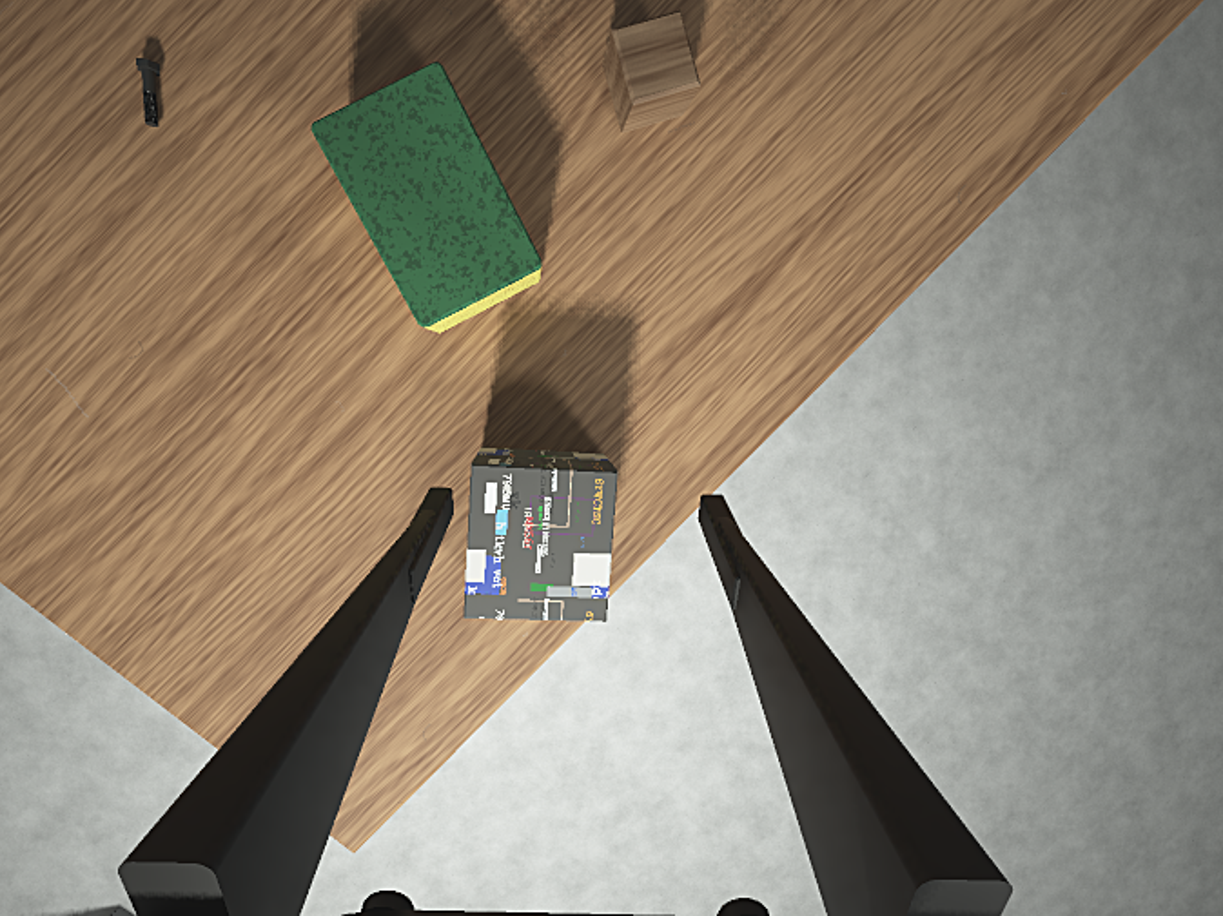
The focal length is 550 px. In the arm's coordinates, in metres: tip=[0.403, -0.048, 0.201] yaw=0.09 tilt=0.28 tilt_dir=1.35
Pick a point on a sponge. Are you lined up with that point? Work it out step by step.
Sponge: pixel (430, 198)
Where the gripper would land: (558, 448)
Offset right in the picture ~ -0.055 m
Offset up in the picture ~ 0.105 m
Picture right, in the arm's axes = (cos(yaw), sin(yaw)) = (cos(0.09), sin(0.09)) = (0.996, 0.090)
Picture up, in the arm's axes = (-sin(yaw), cos(yaw)) = (-0.090, 0.996)
Move = offset right * picture right + offset up * picture up = -0.055 * (0.996, 0.090) + 0.105 * (-0.090, 0.996) = (-0.064, 0.100) m
Goal = tip + move = (0.403, -0.048) + (-0.064, 0.100) = (0.339, 0.052) m
Distance to move = sqrt((-0.064)**2 + 0.100**2) = 0.119 m
Lined up (within 0.02 m)? 0.119 >= 0.02, so no
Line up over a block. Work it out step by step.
Block: pixel (650, 71)
Where the gripper would land: (558, 448)
Offset right in the picture ~ 0.034 m
Offset up in the picture ~ 0.164 m
Picture right, in the arm's axes = (cos(yaw), sin(yaw)) = (cos(0.09), sin(0.09)) = (0.996, 0.090)
Picture up, in the arm's axes = (-sin(yaw), cos(yaw)) = (-0.090, 0.996)
Move = offset right * picture right + offset up * picture up = 0.034 * (0.996, 0.090) + 0.164 * (-0.090, 0.996) = (0.019, 0.166) m
Goal = tip + move = (0.403, -0.048) + (0.019, 0.166) = (0.422, 0.118) m
Distance to move = sqrt(0.019**2 + 0.166**2) = 0.167 m
Lined up before the move (within 0.02 m)? 0.167 >= 0.02, so no
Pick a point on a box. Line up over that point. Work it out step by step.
Box: pixel (539, 535)
Where the gripper would land: (558, 448)
Offset right in the picture ~ -0.009 m
Offset up in the picture ~ -0.030 m
Picture right, in the arm's axes = (cos(yaw), sin(yaw)) = (cos(0.09), sin(0.09)) = (0.996, 0.090)
Picture up, in the arm's axes = (-sin(yaw), cos(yaw)) = (-0.090, 0.996)
Move = offset right * picture right + offset up * picture up = -0.009 * (0.996, 0.090) + (-0.030) * (-0.090, 0.996) = (-0.006, -0.031) m
Goal = tip + move = (0.403, -0.048) + (-0.006, -0.031) = (0.397, -0.079) m
Distance to move = sqrt((-0.006)**2 + (-0.031)**2) = 0.032 m
Lined up before the move (within 0.02 m)? 0.032 >= 0.02, so no
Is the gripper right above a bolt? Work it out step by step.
Bolt: pixel (149, 89)
Where the gripper would land: (558, 448)
Offset right in the picture ~ -0.180 m
Offset up in the picture ~ 0.154 m
Picture right, in the arm's axes = (cos(yaw), sin(yaw)) = (cos(0.09), sin(0.09)) = (0.996, 0.090)
Picture up, in the arm's axes = (-sin(yaw), cos(yaw)) = (-0.090, 0.996)
Move = offset right * picture right + offset up * picture up = -0.180 * (0.996, 0.090) + 0.154 * (-0.090, 0.996) = (-0.193, 0.137) m
Goal = tip + move = (0.403, -0.048) + (-0.193, 0.137) = (0.210, 0.089) m
Distance to move = sqrt((-0.193)**2 + 0.137**2) = 0.237 m
Lined up (within 0.02 m)? 0.237 >= 0.02, so no
